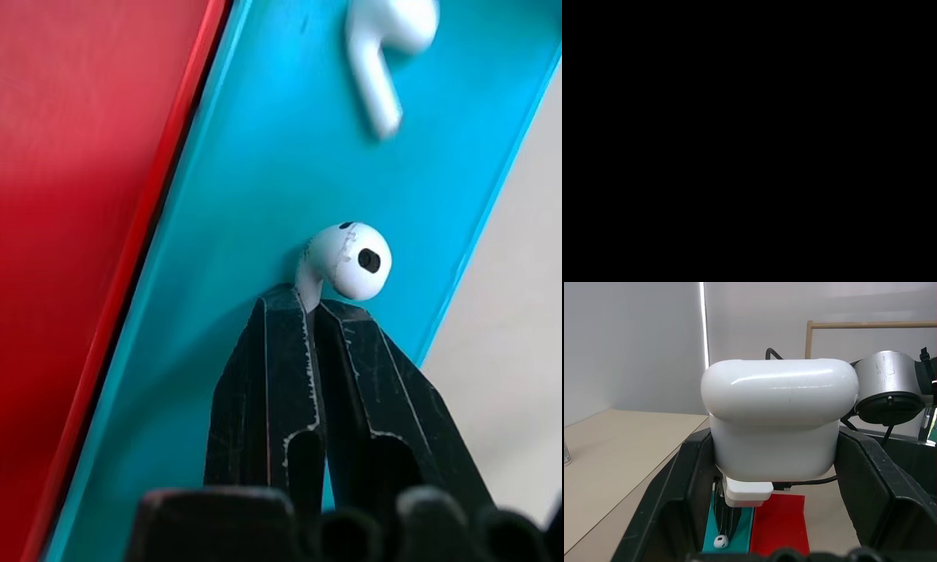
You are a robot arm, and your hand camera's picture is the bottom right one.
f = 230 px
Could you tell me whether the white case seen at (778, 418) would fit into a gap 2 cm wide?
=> no
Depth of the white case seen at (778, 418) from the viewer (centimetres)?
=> It's about 7.6 cm away.
